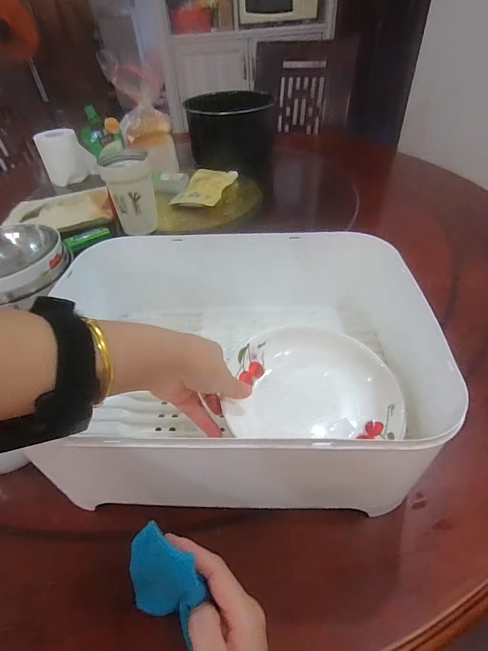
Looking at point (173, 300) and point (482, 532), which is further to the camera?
point (173, 300)

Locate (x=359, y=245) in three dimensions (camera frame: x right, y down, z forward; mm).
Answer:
(140, -97, 437)

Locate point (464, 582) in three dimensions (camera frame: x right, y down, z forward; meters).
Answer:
(0.187, 0.218, 0.304)

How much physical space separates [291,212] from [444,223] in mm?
438

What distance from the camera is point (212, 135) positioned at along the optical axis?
35.24 inches

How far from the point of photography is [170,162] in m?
0.901

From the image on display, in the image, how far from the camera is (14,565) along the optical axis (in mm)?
321

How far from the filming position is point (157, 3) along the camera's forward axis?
1930mm

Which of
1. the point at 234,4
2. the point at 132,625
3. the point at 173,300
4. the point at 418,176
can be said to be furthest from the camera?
the point at 234,4

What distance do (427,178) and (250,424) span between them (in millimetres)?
850

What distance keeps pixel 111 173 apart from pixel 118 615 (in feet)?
1.977

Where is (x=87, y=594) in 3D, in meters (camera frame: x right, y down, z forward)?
(-0.131, 0.226, 0.301)

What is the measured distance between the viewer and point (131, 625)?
0.288 metres

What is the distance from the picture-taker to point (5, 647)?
28.3 cm

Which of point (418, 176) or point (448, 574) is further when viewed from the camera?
point (418, 176)

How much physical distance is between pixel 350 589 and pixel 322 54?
4.769 feet

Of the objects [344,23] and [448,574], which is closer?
[448,574]

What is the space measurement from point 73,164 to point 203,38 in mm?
1717

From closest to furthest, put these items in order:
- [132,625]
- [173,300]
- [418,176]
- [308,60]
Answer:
[132,625] < [173,300] < [418,176] < [308,60]

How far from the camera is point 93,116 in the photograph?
2.119 ft

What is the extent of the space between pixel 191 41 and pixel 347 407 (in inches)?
96.15

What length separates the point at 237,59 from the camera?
2.126 m

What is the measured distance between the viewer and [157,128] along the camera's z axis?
0.847 meters
